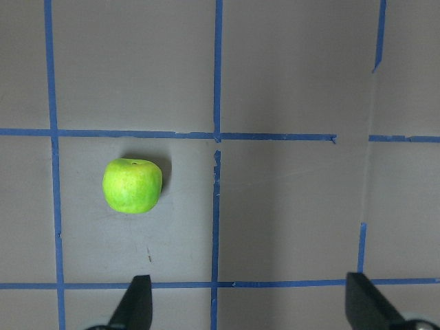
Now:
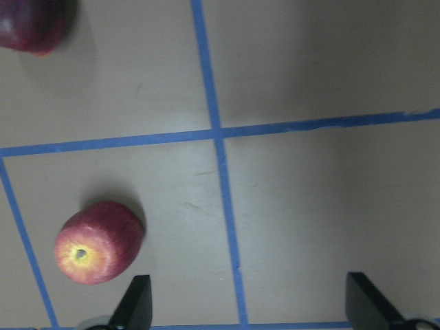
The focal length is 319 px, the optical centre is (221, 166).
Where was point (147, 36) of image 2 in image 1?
[13, 63]
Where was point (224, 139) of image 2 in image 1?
[58, 137]
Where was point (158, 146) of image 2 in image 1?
[11, 136]
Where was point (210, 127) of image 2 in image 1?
[49, 128]
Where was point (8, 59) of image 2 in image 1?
out of view
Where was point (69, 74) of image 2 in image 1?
out of view
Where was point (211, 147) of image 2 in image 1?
[49, 142]
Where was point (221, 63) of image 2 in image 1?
[61, 87]
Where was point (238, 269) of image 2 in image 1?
[62, 235]
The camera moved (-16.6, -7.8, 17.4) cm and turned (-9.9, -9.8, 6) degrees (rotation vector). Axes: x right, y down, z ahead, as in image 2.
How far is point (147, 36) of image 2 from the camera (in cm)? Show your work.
In image 1: (13, 63)
Lens distortion: small
With the camera's turn undone = (13, 63) rotated by (9.9, 9.8, -6) degrees = (62, 31)
Shift in x = 62 − 147 = -85 px
Pixels from centre = 62 − 221 = -159 px
Depth = (focal length × move right − pixels from centre × move ahead) / shift = (319 × (-16.6) − (-159) × 17.4) / (-85) = (-5295.4 − (-2766.6)) / (-85) = -2528.8 / (-85) = 29.8 cm
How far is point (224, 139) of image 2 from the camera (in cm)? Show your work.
In image 1: (58, 137)
Lens distortion: small
With the camera's turn undone = (58, 137) rotated by (9.9, 9.8, -6) degrees = (114, 98)
Shift in x = 114 − 224 = -110 px
Pixels from centre = 114 − 221 = -107 px
Depth = (focal length × move right − pixels from centre × move ahead) / shift = (319 × (-16.6) − (-107) × 17.4) / (-110) = (-5295.4 − (-1861.8)) / (-110) = -3433.6 / (-110) = 31.2 cm
